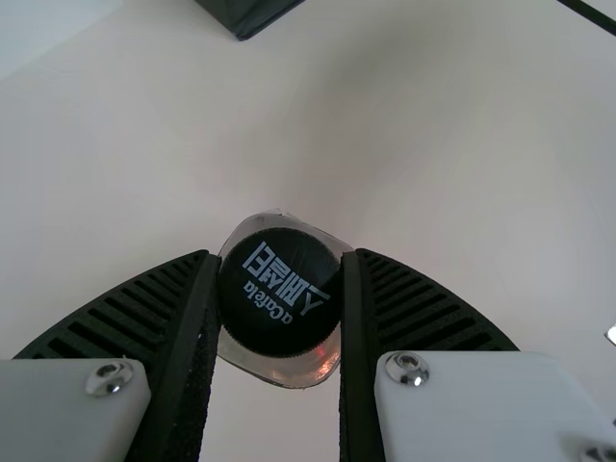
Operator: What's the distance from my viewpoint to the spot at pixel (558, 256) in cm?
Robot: 30.7
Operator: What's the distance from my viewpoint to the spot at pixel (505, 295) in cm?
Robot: 29.9
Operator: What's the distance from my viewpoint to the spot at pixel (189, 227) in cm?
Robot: 32.9
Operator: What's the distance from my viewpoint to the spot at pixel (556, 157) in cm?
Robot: 33.6
